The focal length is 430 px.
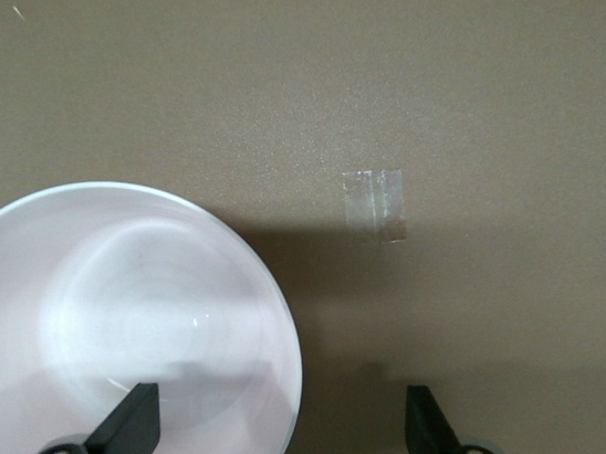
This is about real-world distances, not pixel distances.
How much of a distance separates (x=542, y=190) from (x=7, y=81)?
0.22 m

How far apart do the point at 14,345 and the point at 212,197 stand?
91 mm

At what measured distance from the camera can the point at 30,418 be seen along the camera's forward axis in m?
0.16

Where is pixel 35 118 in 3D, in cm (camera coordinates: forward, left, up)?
(17.0, 10.5, 4.3)

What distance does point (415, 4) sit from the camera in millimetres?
168

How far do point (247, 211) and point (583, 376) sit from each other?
15.3cm

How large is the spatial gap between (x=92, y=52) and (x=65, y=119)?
0.03 m

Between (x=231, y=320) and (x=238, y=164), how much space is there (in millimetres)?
62

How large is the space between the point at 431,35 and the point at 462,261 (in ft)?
0.30

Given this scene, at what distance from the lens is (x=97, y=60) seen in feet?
0.55

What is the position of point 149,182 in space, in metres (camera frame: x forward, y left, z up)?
(0.171, 0.061, 0.018)

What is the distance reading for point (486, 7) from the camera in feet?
0.55

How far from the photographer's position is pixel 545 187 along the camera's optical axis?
170 mm

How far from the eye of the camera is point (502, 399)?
17.3cm

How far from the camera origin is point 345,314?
0.565ft

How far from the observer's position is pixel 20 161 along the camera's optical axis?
17.1cm

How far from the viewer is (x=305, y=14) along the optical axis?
0.551 feet

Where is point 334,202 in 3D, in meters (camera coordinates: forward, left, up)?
(0.170, -0.013, 0.010)
